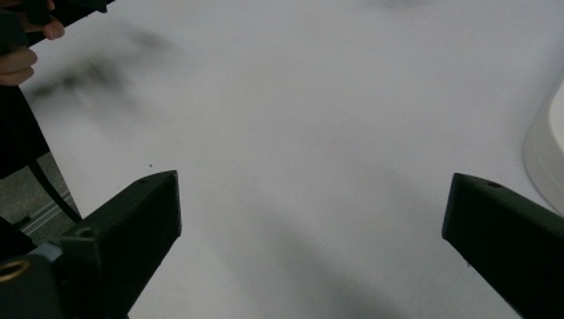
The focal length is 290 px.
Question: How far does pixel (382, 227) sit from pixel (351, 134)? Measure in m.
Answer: The actual distance between pixel (351, 134) and pixel (382, 227) is close to 0.069 m.

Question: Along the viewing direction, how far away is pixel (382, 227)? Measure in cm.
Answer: The distance between the lens and pixel (382, 227) is 15.7 cm.

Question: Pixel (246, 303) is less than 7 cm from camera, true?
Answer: No

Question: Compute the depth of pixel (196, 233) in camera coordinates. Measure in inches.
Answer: The distance between the lens and pixel (196, 233) is 7.3 in.

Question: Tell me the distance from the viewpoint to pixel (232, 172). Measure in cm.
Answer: Pixel (232, 172) has a depth from the camera of 20.7 cm.

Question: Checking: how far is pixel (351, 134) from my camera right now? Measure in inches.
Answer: The camera is separated from pixel (351, 134) by 7.9 in.

